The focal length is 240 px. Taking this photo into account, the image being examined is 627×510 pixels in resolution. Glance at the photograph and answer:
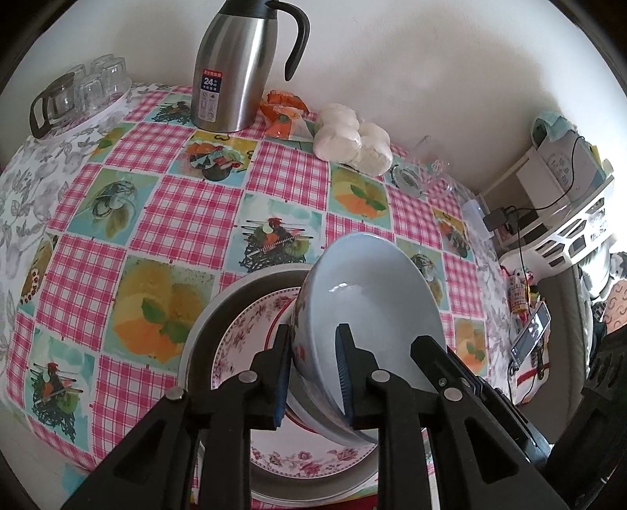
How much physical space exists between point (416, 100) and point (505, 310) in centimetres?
56.2

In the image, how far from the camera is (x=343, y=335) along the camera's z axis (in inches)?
3.99

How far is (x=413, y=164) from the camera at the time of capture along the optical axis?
0.411 meters

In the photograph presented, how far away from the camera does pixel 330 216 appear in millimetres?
349

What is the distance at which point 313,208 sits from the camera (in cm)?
34.3

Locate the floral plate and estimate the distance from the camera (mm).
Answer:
[251,337], 206 mm

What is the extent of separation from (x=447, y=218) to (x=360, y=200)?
24.7cm

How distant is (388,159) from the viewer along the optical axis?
0.378 metres

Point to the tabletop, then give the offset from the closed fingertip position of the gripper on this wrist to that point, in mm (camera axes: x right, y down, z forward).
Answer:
(173, 212), offset (-177, -108, 132)

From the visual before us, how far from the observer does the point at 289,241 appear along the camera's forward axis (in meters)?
0.305

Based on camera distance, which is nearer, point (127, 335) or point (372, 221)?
point (127, 335)

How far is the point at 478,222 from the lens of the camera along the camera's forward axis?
51.8 centimetres

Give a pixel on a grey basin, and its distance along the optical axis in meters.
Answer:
(204,326), 0.174 meters

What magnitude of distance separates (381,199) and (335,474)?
0.407 metres

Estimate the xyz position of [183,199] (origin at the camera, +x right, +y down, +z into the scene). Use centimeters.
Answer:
(-16.9, -9.2, 27.4)

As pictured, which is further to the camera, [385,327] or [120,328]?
[120,328]

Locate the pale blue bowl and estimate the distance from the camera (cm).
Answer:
(372,298), 15.3 cm

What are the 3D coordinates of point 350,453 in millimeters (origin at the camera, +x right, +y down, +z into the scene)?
(36, 173, 176)

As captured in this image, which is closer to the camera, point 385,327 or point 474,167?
point 385,327

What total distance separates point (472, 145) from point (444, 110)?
155mm

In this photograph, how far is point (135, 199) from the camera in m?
0.246
